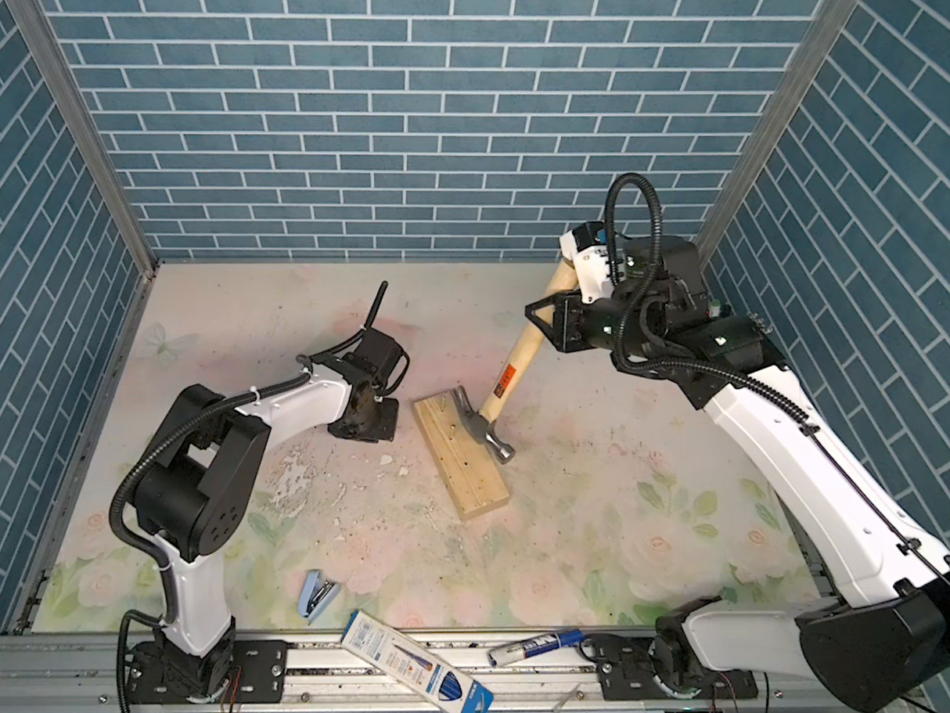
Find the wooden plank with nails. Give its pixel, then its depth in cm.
(470, 469), 89.8 cm
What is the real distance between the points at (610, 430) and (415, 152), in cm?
60.3
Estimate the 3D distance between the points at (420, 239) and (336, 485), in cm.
55.1
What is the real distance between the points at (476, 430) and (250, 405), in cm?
41.3
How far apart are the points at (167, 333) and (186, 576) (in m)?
0.651
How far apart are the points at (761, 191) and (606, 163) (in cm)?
29.0
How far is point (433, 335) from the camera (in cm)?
112.5
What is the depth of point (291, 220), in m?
1.194
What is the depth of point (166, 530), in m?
0.505
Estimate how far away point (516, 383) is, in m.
0.795
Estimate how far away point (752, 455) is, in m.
0.489
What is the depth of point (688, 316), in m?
0.553
